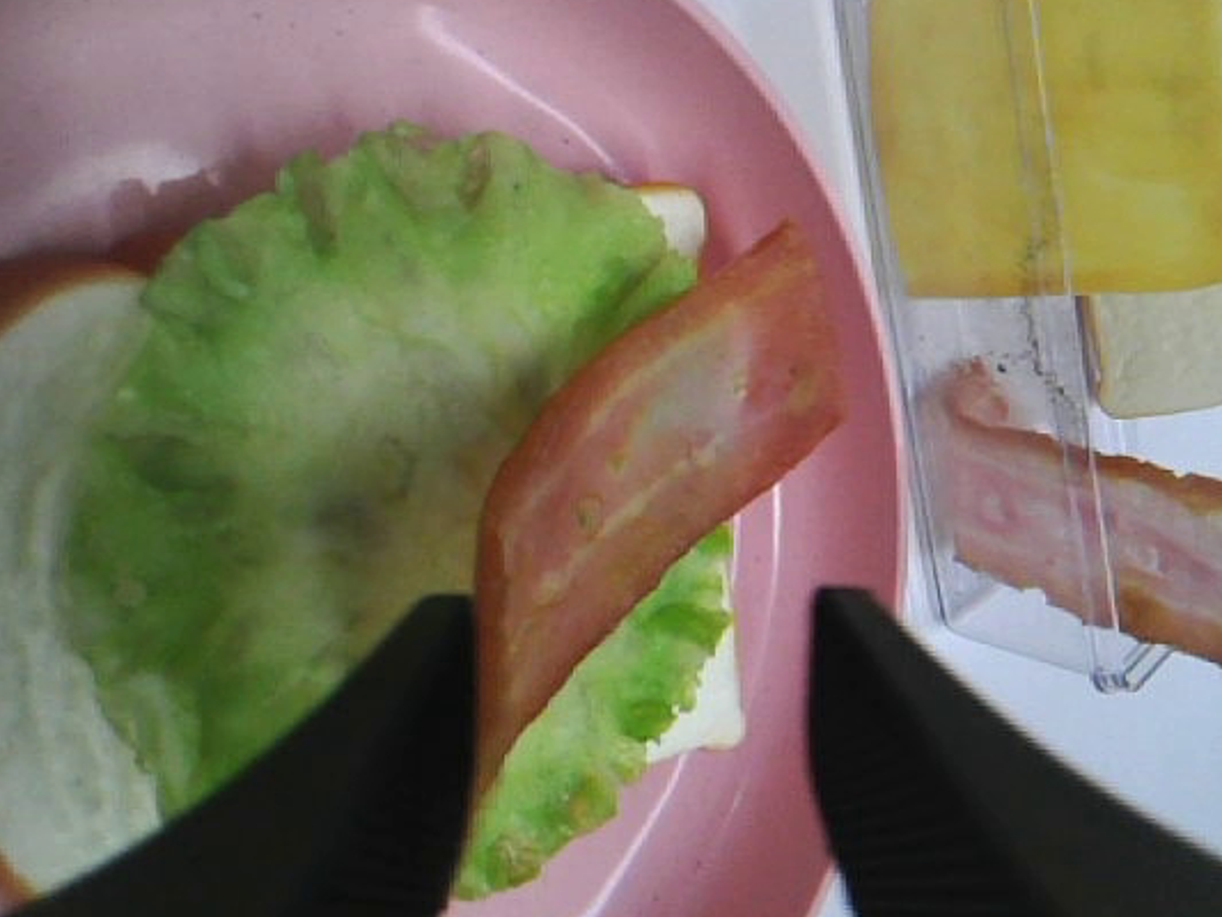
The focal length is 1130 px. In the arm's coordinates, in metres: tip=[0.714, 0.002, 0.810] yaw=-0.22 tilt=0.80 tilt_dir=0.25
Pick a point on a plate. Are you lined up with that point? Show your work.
Plate: pixel (124, 51)
Spot straight below the gripper: (385, 591)
Gap right in the picture ≈ -0.026 m
Gap up in the picture ≈ 0.072 m
Picture right, in the arm's axes = (cos(yaw), sin(yaw)) = (cos(-0.22), sin(-0.22)) = (0.976, -0.218)
Picture up, in the arm's axes = (-sin(yaw), cos(yaw)) = (0.218, 0.976)
Move = gap right · picture right + gap up · picture up = -0.026 · (0.976, -0.218) + 0.072 · (0.218, 0.976) = (-0.010, 0.076) m
Target = tip + move = (0.714, 0.002) + (-0.010, 0.076) = (0.704, 0.078) m
Distance to move = √((-0.010)² + 0.076²) = 0.077 m
Lined up (within 0.02 m)? 0.077 ≥ 0.02, so no
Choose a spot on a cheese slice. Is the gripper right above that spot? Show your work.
Cheese slice: pixel (1103, 173)
Spot straight below the gripper: (385, 591)
Gap right in the picture ≈ 0.157 m
Gap up in the picture ≈ 0.072 m
Picture right, in the arm's axes = (cos(yaw), sin(yaw)) = (cos(-0.22), sin(-0.22)) = (0.976, -0.218)
Picture up, in the arm's axes = (-sin(yaw), cos(yaw)) = (0.218, 0.976)
Move = gap right · picture right + gap up · picture up = 0.157 · (0.976, -0.218) + 0.072 · (0.218, 0.976) = (0.169, 0.036) m
Target = tip + move = (0.714, 0.002) + (0.169, 0.036) = (0.883, 0.038) m
Distance to move = √(0.169² + 0.036²) = 0.173 m
Lined up (within 0.02 m)? 0.173 ≥ 0.02, so no
